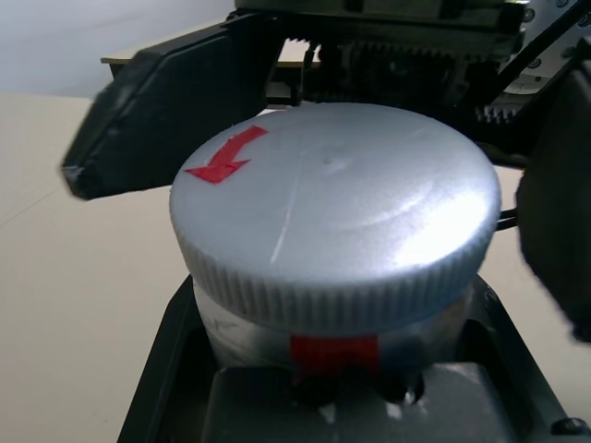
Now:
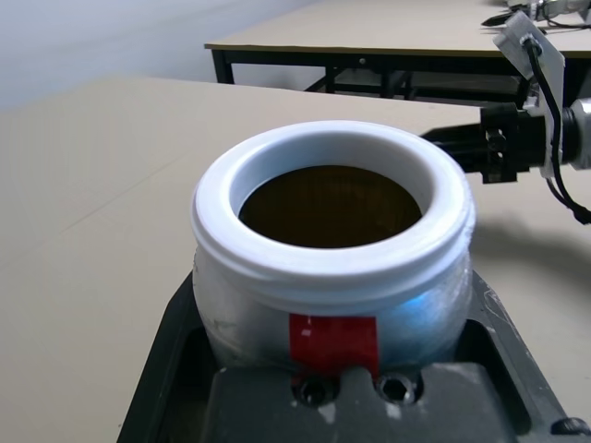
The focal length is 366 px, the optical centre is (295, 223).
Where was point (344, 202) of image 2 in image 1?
moved
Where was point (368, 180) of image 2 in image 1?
moved
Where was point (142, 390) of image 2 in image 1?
on the gripper
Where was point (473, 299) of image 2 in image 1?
on the gripper
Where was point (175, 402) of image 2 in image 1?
on the gripper
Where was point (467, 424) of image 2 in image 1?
on the gripper
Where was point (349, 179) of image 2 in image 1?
moved
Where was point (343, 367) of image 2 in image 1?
on the gripper
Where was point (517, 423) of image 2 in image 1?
on the gripper
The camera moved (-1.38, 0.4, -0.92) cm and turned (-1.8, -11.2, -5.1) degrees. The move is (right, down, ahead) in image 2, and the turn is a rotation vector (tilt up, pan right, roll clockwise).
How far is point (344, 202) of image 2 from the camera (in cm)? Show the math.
Match in image 1: it moved, so can't triangulate
Depth ≈ 9.2 cm
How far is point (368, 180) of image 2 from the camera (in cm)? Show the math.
Match in image 1: it moved, so can't triangulate
Depth ≈ 8.8 cm
